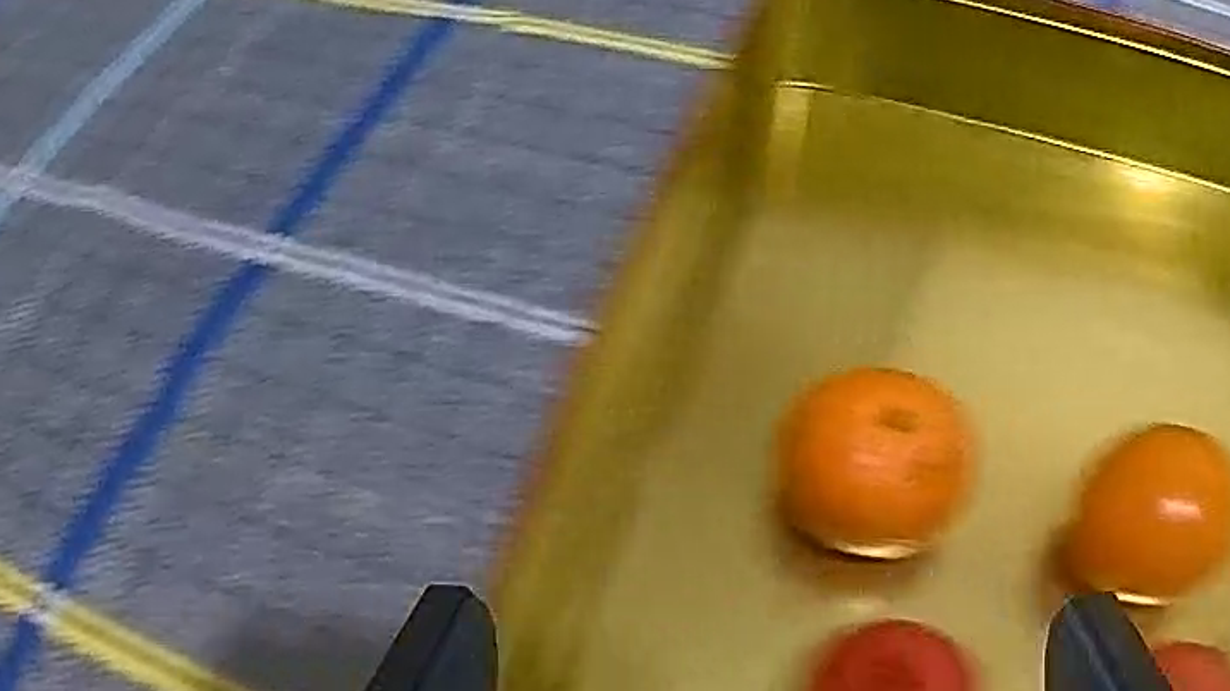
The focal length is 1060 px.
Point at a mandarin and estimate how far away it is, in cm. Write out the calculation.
Location: (870, 440)
Opposite edges: (779, 463), (971, 463)
Span in the image = 971 - 779 = 192 px
Actual span ≈ 3.7 cm
Depth = focal length × actual span / span in the image = 1060 × 3.7 / 192 = 20.4 cm
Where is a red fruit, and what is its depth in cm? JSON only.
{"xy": [890, 688], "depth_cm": 16.8}
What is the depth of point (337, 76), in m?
0.297
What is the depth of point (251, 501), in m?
0.208
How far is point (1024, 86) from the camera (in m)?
0.282
